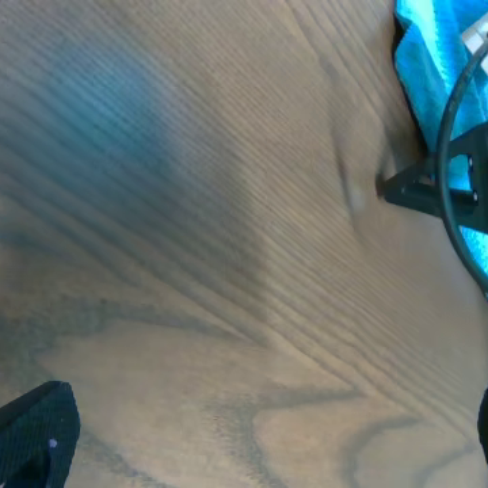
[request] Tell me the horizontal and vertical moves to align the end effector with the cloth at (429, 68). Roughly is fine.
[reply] 5in to the right and 2in up
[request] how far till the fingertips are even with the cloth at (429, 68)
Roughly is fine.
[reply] approx. 12in
